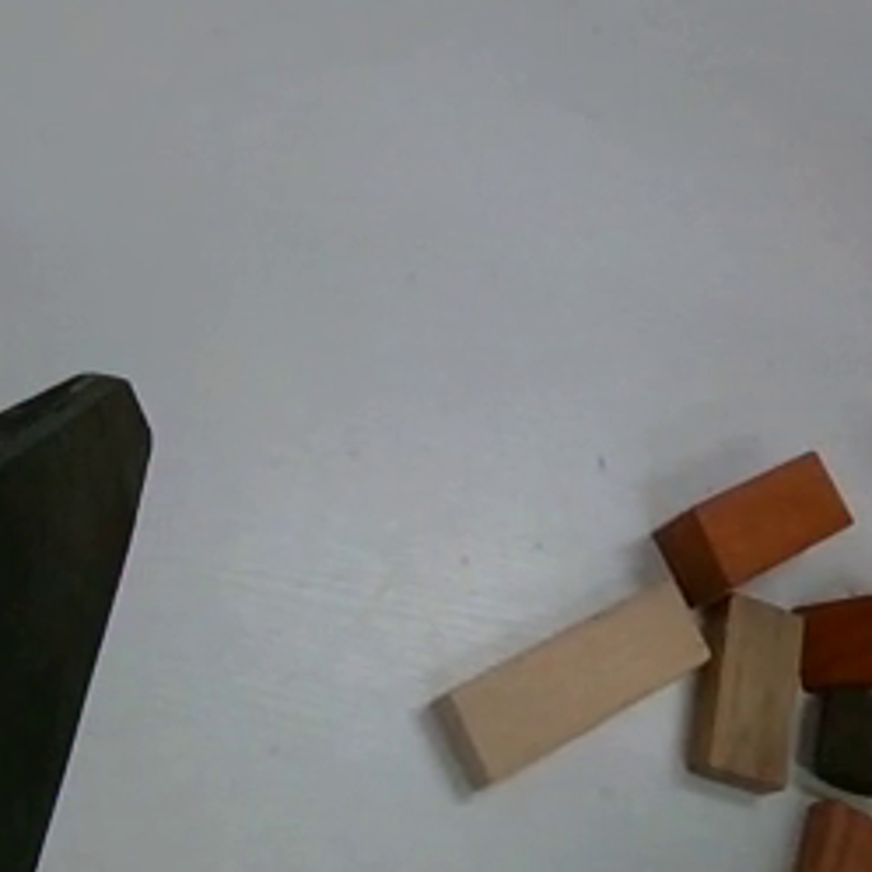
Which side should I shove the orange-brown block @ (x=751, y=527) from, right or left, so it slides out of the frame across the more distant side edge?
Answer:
Right.
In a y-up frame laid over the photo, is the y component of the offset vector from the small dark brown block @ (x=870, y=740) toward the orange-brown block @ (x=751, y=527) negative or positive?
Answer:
Positive.
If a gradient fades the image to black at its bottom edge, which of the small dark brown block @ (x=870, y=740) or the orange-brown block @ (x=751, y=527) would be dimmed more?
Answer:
The small dark brown block.
